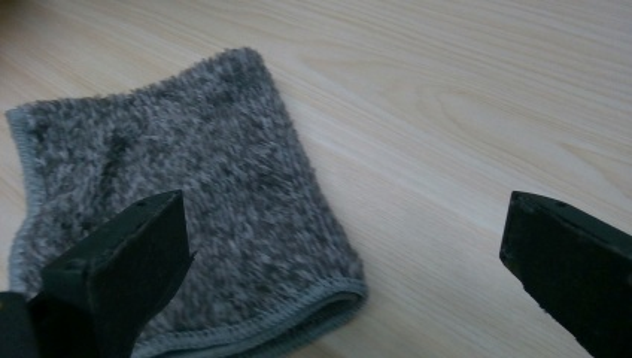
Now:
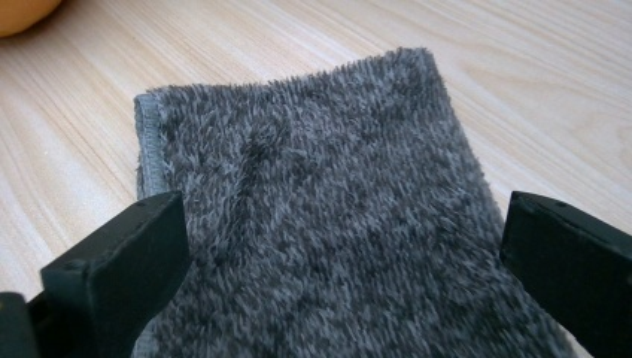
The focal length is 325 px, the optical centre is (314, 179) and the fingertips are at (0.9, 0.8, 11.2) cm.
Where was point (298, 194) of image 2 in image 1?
[152, 168]
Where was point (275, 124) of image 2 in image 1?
[136, 121]
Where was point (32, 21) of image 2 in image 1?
out of view
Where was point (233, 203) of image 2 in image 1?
[97, 181]
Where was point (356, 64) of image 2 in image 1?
[194, 66]
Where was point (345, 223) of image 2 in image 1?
[183, 181]
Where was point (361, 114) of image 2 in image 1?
[199, 101]
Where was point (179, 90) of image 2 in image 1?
[46, 103]
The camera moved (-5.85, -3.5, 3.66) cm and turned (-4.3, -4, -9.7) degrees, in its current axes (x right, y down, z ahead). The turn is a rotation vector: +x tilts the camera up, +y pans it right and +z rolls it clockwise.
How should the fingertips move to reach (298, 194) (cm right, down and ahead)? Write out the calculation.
In image 1: (152, 168)
Lens distortion: small
With the camera's turn undone = (152, 168) rotated by (4.3, 4, 9.7) degrees = (184, 120)
Parallax in x = 184 − 298 = -114 px
Pixels from centre = 184 − 314 = -130 px
Depth = (focal length × move right − pixels from centre × move ahead) ÷ parallax = (325 × (-5.85) − (-130) × 3.66) ÷ (-114) = (-1901.25 − (-475.8)) ÷ (-114) = -1425.45 ÷ (-114) = 12.5 cm
Right of the camera = (x − centre x) × depth ÷ focal length = (298 − 314) × 12.5 ÷ 325 = -0.6 cm
Down from the camera = (y − centre y) × depth ÷ focal length = (194 − 179) × 12.5 ÷ 325 = 0.6 cm
From the fingertips = (right, down, depth) − fingertips = (-0.6, 0.6, 12.5) − (0.9, 0.8, 11.2) = (-1.5, -0.2, 1.3) cm
Would the fingertips close on that exact spot? maybe
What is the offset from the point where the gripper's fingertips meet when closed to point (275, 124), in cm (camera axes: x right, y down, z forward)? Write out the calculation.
In image 1: (136, 121)
Lens distortion: small
With the camera's turn undone = (136, 121) rotated by (4.3, 4, 9.7) degrees = (175, 71)
Parallax in x = 175 − 275 = -100 px
Pixels from centre = 175 − 314 = -139 px
Depth = (focal length × move right − pixels from centre × move ahead) ÷ parallax = (325 × (-5.85) − (-139) × 3.66) ÷ (-100) = (-1901.25 − (-508.74)) ÷ (-100) = -1392.51 ÷ (-100) = 13.9 cm
Right of the camera = (x − centre x) × depth ÷ focal length = (275 − 314) × 13.9 ÷ 325 = -1.7 cm
Down from the camera = (y − centre y) × depth ÷ focal length = (124 − 179) × 13.9 ÷ 325 = -2.4 cm
From the fingertips = (right, down, depth) − fingertips = (-1.7, -2.4, 13.9) − (0.9, 0.8, 11.2) = (-2.6, -3.2, 2.7) cm
Would the fingertips close on that exact spot? no
